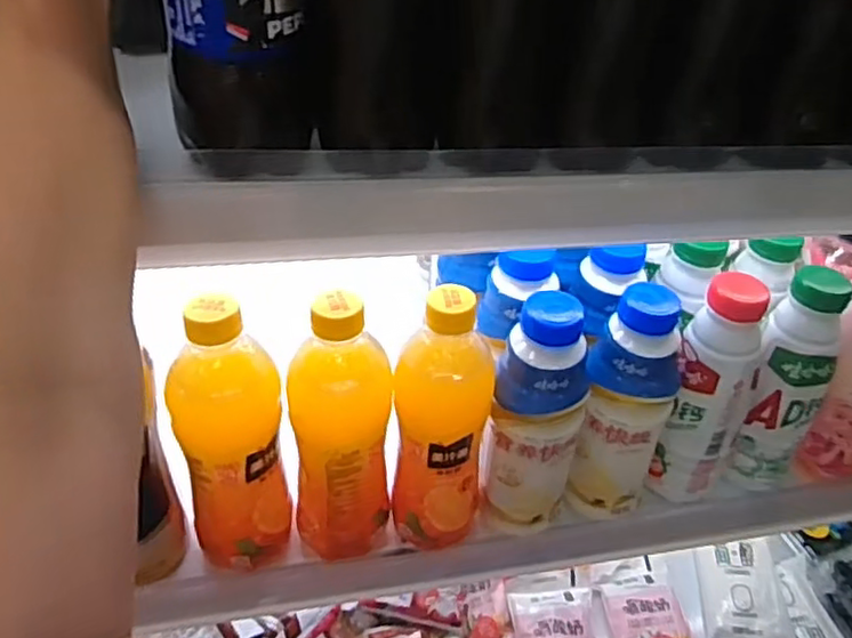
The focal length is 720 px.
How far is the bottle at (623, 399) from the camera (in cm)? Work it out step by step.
Opposite edges: (648, 281), (609, 516)
Real size ≈ 16.9 cm
Size in pixels = √((648 − 609)² + (516 − 281)²) = 238 px
Depth = focal length × real size / size in pixels = 720 × 16.9 / 238 = 51.1 cm
